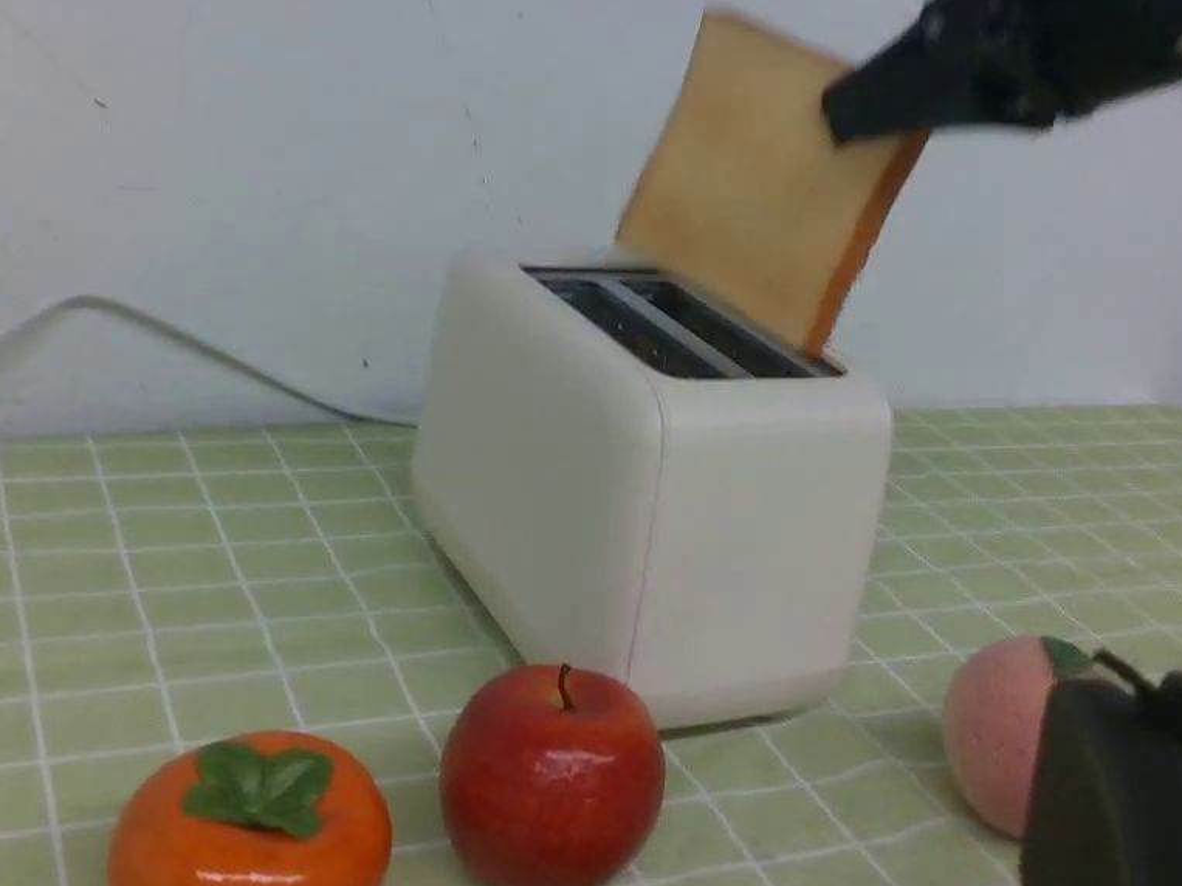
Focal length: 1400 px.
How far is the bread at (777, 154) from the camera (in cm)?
59.0
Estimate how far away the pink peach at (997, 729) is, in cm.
55.2
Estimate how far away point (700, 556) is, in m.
0.527
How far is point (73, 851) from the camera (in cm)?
46.6
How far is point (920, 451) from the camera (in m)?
0.979
